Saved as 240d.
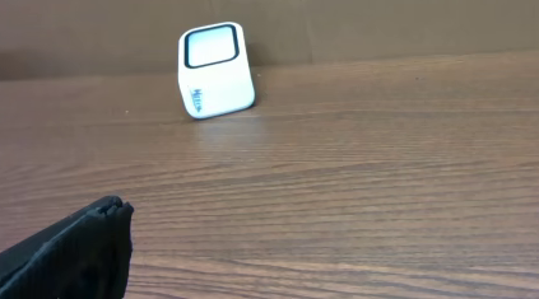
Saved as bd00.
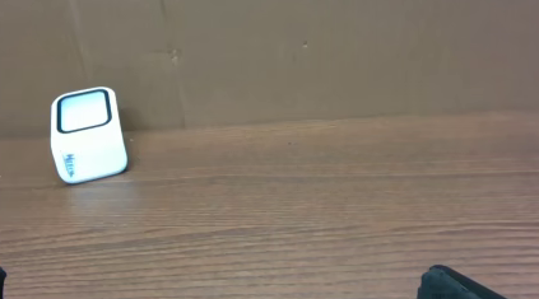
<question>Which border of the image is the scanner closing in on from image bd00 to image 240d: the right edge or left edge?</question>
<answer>right edge</answer>
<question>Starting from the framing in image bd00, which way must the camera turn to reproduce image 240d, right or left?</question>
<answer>left</answer>
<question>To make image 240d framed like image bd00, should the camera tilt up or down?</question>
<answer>up</answer>
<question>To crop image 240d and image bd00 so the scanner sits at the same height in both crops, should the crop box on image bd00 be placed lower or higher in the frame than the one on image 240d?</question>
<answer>lower</answer>
